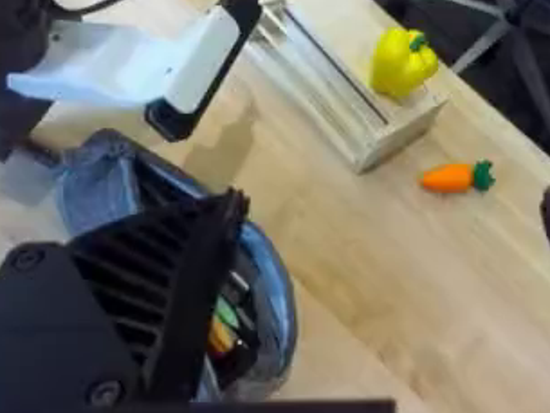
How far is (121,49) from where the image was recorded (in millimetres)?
435

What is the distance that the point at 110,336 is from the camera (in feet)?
0.418

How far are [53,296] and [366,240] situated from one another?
0.490 m

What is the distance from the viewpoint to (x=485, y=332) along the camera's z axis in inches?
23.37

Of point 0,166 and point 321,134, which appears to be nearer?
point 0,166

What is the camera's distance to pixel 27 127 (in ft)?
1.582

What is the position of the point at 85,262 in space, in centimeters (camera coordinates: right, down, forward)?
(-3.9, 1.2, 15.1)

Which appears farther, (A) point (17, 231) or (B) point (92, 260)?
(A) point (17, 231)

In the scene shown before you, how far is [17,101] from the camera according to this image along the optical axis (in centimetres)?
46.1

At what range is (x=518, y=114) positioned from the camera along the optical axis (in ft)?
5.989

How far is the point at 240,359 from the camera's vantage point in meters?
0.518

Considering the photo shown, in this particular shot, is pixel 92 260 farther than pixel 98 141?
No

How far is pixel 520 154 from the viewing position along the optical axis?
700 mm

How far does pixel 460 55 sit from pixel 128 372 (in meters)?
1.911

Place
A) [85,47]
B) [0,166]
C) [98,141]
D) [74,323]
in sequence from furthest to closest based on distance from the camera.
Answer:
1. [0,166]
2. [98,141]
3. [85,47]
4. [74,323]

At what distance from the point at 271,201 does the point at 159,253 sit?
45.4 centimetres

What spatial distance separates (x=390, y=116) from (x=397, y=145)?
0.044 m

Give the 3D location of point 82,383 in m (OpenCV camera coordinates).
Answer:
(-0.031, 0.029, 0.118)

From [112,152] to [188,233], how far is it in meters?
0.347

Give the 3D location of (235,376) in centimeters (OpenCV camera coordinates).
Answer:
(-2.7, 12.6, 51.6)

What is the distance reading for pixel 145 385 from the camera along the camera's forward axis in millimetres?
120

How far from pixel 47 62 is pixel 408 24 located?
1605 millimetres

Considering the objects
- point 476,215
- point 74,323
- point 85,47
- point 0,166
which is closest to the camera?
point 74,323
